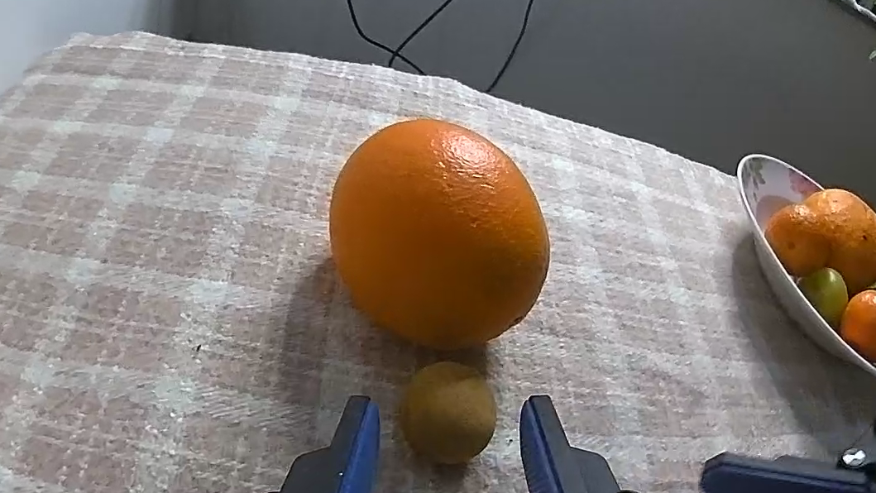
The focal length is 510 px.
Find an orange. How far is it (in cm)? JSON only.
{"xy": [439, 232], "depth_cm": 13.0}
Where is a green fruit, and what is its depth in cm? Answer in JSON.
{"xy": [825, 287], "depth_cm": 21.5}
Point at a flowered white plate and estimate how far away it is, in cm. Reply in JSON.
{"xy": [770, 183], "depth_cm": 28.5}
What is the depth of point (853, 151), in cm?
63.3
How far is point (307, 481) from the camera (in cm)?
8.6
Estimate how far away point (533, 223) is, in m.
0.14
